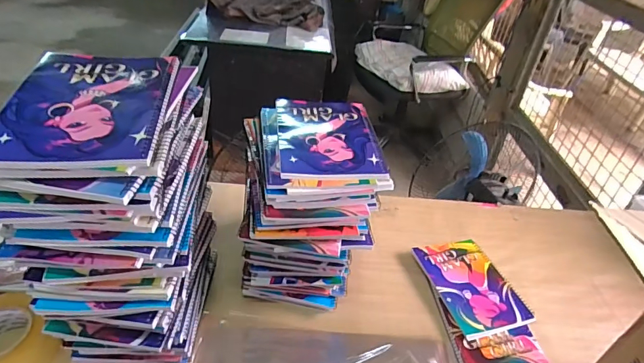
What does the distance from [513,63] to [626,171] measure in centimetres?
97.6

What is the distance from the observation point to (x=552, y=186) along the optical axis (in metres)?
1.69

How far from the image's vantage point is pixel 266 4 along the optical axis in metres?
2.65

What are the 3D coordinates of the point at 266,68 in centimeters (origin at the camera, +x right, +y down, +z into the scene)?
(-29.3, -59.8, 220.4)

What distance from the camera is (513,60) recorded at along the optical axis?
7.004ft

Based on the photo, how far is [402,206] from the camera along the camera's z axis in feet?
3.27

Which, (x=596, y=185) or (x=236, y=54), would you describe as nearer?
(x=596, y=185)

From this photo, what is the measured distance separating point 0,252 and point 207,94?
2.15 m

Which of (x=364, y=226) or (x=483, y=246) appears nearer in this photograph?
(x=364, y=226)

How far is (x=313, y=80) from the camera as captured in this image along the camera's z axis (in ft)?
7.71

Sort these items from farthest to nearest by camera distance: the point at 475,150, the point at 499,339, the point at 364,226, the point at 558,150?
the point at 558,150
the point at 475,150
the point at 499,339
the point at 364,226

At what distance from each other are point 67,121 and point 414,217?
743 mm

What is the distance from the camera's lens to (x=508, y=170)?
7.289ft

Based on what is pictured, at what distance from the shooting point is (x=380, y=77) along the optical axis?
2.79 metres

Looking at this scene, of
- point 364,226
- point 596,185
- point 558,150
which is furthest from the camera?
point 558,150

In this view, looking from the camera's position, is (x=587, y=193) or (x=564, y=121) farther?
(x=564, y=121)

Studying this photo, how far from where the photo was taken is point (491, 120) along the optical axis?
2.31 meters

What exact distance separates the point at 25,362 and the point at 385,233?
647 millimetres

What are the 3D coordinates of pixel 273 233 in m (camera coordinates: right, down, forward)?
(-0.069, 0.074, 0.588)

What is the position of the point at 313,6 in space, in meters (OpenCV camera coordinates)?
(-0.053, -1.119, 2.677)

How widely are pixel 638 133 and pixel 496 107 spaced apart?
1020mm

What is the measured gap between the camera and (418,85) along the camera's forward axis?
2.61 meters

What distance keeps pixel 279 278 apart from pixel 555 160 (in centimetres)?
143.8
